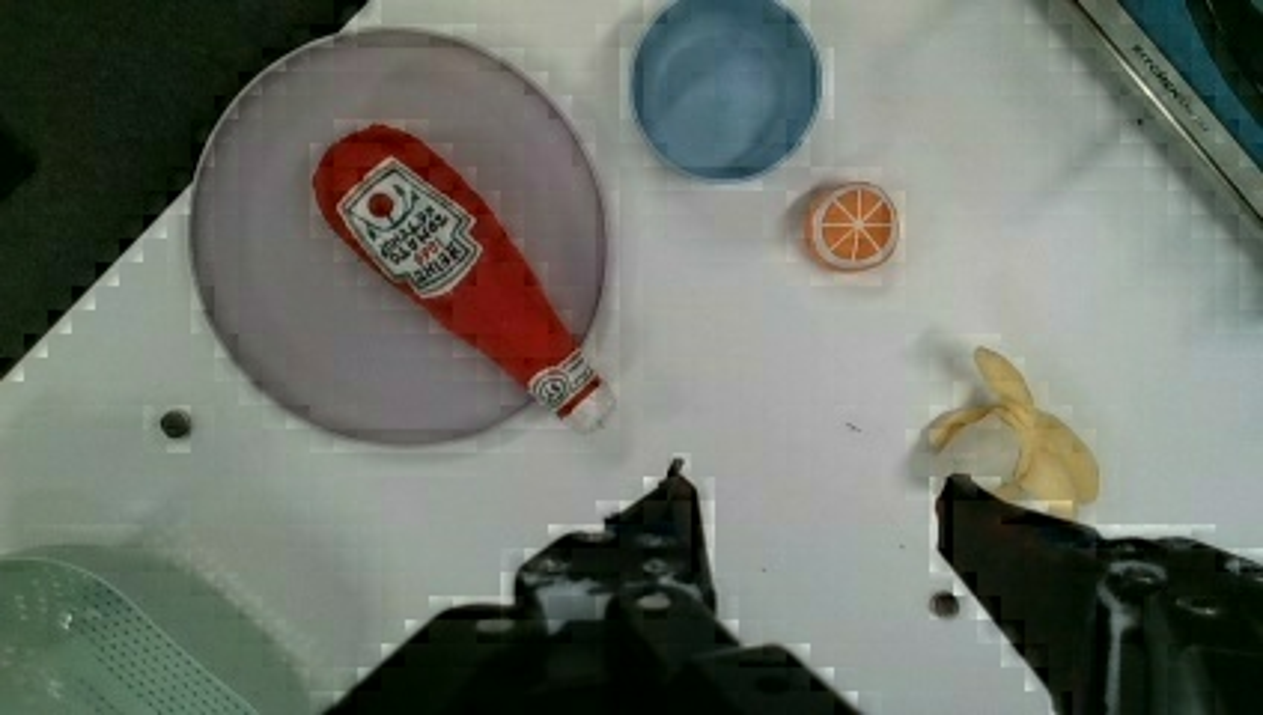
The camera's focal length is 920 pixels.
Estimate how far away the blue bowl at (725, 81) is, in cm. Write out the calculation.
Actual span: about 10.8 cm
Edges: (632, 90), (820, 90)
Span in pixels = 820 - 632 = 188 px
Depth = focal length * actual span / span in pixels = 920 * 10.8 / 188 = 52.9 cm
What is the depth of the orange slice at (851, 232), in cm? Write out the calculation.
Actual span: about 5.2 cm
Edges: (851, 183), (851, 269)
Span in pixels = 269 - 183 = 86 px
Depth = focal length * actual span / span in pixels = 920 * 5.2 / 86 = 55.6 cm
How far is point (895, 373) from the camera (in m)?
0.56
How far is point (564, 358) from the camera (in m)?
0.52
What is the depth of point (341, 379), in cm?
55.3
